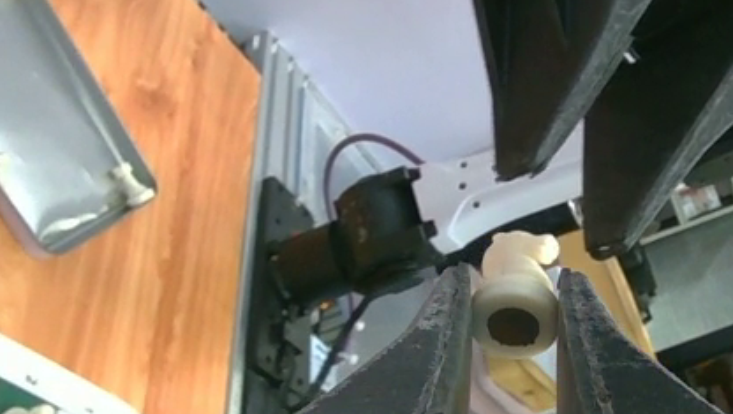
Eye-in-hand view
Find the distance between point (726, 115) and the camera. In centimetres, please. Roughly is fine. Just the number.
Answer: 21
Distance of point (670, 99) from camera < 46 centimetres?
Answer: Yes
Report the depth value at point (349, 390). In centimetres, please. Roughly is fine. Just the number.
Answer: 9
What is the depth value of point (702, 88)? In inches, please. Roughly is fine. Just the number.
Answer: 8
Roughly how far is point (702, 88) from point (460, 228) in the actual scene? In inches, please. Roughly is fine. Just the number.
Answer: 15
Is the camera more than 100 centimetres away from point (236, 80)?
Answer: No
